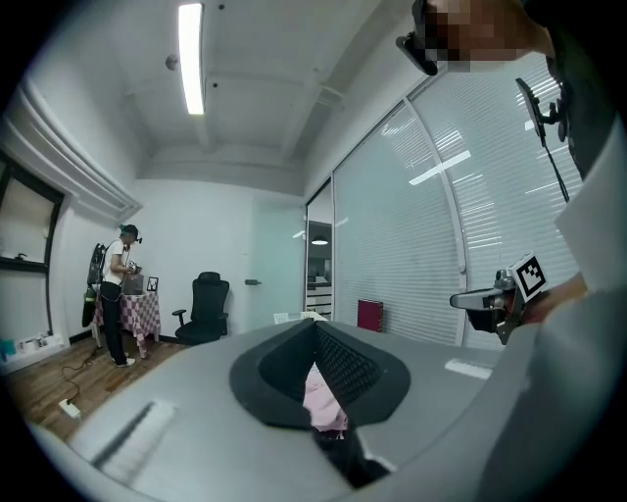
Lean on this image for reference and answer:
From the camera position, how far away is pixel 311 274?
9.453 feet

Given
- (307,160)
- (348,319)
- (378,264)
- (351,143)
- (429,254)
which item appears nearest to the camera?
(429,254)

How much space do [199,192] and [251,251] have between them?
51.56 inches

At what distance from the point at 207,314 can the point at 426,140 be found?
110.04 inches

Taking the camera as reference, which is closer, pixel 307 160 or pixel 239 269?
pixel 239 269

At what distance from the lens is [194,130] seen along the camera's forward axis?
176.4 cm

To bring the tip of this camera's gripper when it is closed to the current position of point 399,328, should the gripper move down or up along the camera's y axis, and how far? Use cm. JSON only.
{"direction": "down", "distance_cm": 44.7}

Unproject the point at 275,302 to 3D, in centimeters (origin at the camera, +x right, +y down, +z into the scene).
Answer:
(-57.2, 82.8, 217.1)

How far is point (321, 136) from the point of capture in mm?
2164

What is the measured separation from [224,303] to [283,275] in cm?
98.2

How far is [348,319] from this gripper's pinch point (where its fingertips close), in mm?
1307

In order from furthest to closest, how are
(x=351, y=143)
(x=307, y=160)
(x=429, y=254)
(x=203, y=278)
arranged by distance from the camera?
(x=307, y=160)
(x=203, y=278)
(x=351, y=143)
(x=429, y=254)

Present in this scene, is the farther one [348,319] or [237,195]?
[237,195]

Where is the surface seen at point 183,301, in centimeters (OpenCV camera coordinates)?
(-187.6, 76.7, 168.2)

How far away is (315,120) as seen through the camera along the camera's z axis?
205.9 centimetres

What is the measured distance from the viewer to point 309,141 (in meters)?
2.533

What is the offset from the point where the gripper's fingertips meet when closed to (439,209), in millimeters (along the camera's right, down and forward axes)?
(666, -264, 526)

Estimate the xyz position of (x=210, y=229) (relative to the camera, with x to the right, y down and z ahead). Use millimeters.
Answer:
(-1545, -284, 1962)

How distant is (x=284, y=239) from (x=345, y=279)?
4.386ft

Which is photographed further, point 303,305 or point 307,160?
point 307,160

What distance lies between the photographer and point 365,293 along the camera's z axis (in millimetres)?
1095

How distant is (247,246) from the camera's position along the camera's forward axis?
2.137m

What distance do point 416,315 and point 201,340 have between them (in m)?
2.007

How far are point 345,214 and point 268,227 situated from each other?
133.2cm

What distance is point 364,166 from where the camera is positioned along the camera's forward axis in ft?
3.976

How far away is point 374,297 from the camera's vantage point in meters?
1.007

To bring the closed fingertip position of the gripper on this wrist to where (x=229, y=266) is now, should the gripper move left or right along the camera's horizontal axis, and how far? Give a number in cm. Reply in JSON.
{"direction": "left", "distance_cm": 123.0}
